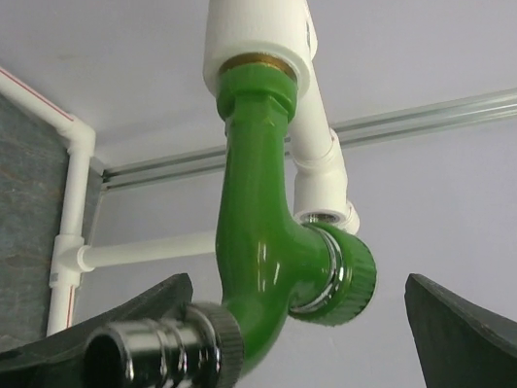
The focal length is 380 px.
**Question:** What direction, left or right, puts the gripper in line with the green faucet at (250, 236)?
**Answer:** left

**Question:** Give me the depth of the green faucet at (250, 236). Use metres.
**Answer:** 0.108 m

